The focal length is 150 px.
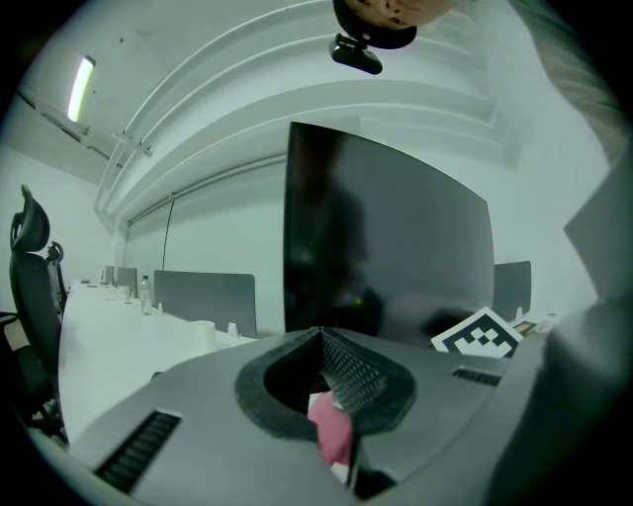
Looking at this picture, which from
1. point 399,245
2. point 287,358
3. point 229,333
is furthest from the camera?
point 229,333

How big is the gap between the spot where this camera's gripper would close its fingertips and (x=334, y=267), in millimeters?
67

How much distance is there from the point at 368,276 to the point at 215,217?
1.132m

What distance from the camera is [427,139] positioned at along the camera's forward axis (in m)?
0.513

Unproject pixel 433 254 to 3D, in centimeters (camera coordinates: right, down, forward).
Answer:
(18.9, 0.1, 20.9)

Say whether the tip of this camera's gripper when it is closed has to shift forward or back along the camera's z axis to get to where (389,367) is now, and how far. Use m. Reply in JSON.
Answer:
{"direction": "back", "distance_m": 0.057}

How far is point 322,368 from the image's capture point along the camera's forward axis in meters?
0.096

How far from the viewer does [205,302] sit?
0.525 meters

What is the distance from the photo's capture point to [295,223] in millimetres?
154

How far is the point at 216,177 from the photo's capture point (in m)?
0.972

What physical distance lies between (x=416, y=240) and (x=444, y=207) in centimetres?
11.7

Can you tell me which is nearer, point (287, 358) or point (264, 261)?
point (287, 358)

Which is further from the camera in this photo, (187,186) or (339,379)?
(187,186)

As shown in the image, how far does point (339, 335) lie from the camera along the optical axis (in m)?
0.094

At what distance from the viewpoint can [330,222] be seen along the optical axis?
16.4cm

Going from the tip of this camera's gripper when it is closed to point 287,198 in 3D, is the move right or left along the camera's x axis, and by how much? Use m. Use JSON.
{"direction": "left", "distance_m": 0.041}

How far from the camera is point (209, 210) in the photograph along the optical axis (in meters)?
0.958

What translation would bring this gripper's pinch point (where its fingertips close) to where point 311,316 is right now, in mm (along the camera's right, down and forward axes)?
(-15, 16, 46)

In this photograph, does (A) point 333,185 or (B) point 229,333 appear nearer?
(A) point 333,185

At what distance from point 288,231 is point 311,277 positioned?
54mm

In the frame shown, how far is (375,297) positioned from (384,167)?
182 mm

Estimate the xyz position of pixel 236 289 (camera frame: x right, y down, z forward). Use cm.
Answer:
(-29.6, 12.9, 50.3)

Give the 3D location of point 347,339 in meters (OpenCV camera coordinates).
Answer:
(0.019, 0.055, 0.088)

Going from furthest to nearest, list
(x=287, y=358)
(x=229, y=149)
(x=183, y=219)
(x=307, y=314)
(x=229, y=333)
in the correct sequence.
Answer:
(x=183, y=219)
(x=229, y=149)
(x=229, y=333)
(x=307, y=314)
(x=287, y=358)

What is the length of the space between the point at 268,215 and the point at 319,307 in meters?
0.779

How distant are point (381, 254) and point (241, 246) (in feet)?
2.804

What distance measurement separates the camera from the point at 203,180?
3.307 ft
